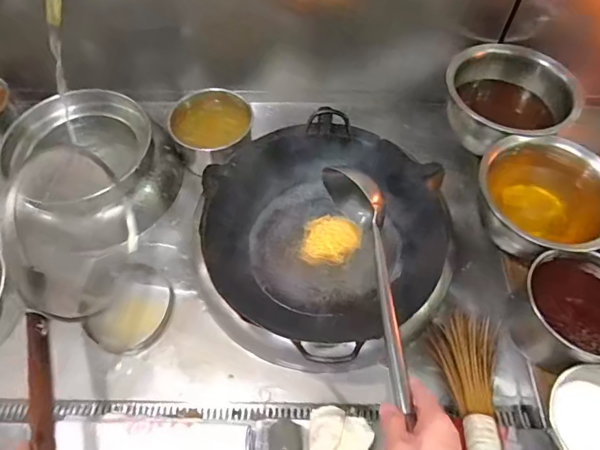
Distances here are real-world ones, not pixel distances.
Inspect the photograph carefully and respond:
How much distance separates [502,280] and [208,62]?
0.972 m

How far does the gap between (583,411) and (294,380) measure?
482 millimetres

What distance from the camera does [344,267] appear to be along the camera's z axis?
887mm

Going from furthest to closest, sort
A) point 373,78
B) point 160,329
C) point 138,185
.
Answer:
1. point 373,78
2. point 138,185
3. point 160,329

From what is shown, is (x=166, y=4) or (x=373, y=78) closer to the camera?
(x=166, y=4)

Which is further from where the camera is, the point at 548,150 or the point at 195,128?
the point at 195,128

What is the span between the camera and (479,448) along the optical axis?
0.661 m

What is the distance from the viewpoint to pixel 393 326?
0.589 meters

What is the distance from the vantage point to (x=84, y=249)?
97.8 centimetres

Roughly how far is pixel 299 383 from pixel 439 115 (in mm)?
688

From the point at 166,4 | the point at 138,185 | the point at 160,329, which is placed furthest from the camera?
the point at 166,4

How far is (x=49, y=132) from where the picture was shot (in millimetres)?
1029

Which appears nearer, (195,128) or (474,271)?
(474,271)

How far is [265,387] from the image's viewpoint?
0.838 metres

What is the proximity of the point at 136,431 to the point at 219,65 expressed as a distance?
39.23 inches

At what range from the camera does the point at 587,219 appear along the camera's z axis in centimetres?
84.8

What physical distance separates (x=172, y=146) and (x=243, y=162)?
25.8 centimetres

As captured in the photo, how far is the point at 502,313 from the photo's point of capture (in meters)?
0.904

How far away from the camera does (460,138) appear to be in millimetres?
1051

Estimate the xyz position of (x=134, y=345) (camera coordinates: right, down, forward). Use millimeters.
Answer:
(-318, 231, 863)

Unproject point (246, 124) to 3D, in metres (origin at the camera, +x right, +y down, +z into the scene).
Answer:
(-0.130, -0.244, 1.092)

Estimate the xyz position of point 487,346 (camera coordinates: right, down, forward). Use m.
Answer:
(0.335, 0.216, 0.801)

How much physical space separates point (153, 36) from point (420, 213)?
85.9cm
